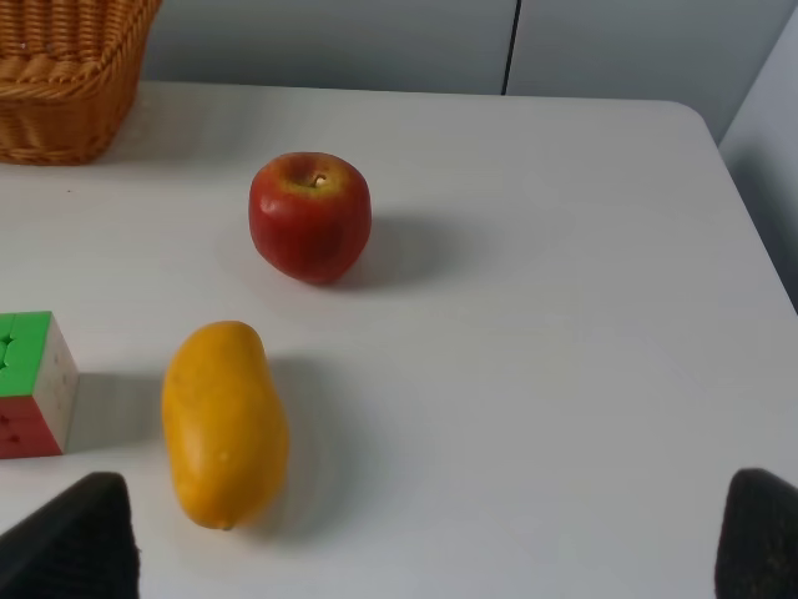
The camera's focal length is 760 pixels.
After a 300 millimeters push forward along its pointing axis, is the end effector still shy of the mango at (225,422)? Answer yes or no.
No

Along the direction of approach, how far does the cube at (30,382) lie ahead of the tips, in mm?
About 229 millimeters along the axis.

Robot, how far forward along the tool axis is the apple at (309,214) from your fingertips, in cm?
Close to 33.6 centimeters.

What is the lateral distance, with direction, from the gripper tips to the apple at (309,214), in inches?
Probably 1.8 inches left.

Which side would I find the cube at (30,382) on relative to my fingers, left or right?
Left for the cube at (30,382).

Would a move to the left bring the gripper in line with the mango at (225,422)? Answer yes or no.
Yes

